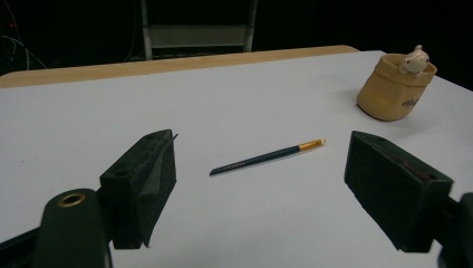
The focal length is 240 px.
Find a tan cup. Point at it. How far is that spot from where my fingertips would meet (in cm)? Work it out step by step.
Where the fingertips would meet: at (257, 150), depth ≈ 11.4 cm
Tan cup: at (392, 92), depth ≈ 33.3 cm
Forward = object depth - fingertip depth = 33.3 - 11.4 = 21.9 cm
Right of the fingertips ≈ 20.6 cm
Down from the fingertips ≈ -6.6 cm
Straight-line distance = √(forward² + right² + down²) = √(21.9² + 20.6² + (-6.6)²) = 30.8 cm
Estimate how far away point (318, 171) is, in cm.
26.5
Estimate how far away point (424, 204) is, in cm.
6.6
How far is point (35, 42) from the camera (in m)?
1.45
